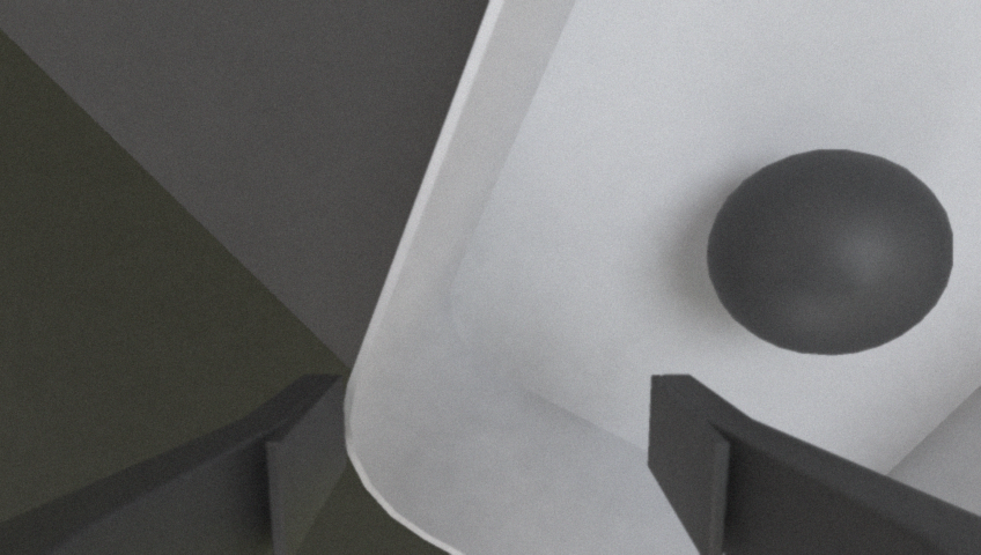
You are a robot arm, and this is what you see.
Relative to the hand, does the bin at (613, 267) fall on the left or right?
The bin at (613, 267) is positioned to the gripper's right.

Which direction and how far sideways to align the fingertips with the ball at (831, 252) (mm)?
Measured sideways from the fingers, the position of the ball at (831, 252) is 73 mm to the right.

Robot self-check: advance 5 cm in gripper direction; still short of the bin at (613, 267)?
yes

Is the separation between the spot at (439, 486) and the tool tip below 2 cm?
no

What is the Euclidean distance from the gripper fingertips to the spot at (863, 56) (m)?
Right now, the spot at (863, 56) is 0.141 m from the gripper tips.

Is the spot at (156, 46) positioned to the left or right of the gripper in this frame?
With respect to the fingers, the spot at (156, 46) is located on the left.

